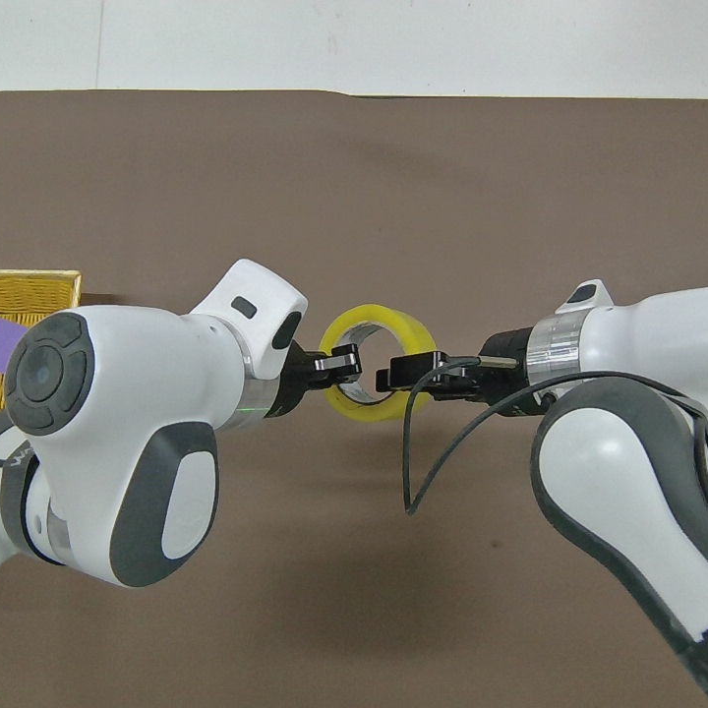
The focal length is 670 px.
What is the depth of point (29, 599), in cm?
82.2
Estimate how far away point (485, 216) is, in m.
0.910
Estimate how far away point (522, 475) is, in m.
0.860
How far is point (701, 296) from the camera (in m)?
0.452
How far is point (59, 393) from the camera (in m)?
0.374
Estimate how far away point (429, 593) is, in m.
0.845
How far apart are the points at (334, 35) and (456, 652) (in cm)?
83.7
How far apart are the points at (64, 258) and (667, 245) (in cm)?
80.1
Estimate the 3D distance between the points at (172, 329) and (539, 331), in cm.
28.0
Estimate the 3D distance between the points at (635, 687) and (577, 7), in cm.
91.9
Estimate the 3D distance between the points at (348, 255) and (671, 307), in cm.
50.6
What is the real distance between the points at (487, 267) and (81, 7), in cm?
67.6
